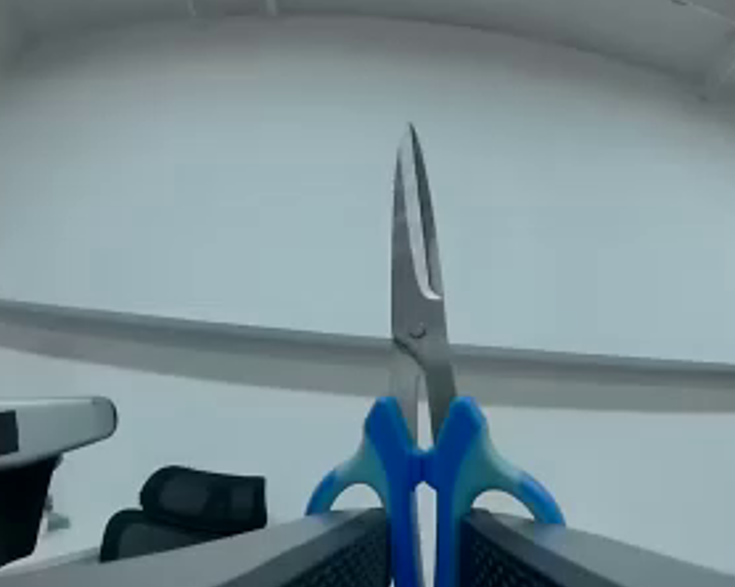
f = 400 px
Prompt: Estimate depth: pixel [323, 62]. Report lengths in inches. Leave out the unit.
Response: 65.0

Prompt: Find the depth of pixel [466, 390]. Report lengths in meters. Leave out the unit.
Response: 1.228

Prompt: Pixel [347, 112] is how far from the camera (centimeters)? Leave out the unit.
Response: 151.4

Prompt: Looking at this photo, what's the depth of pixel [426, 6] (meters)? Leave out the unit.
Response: 1.713

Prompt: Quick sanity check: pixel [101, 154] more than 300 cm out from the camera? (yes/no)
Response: No.

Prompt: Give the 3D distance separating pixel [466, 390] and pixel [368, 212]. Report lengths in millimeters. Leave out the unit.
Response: 664

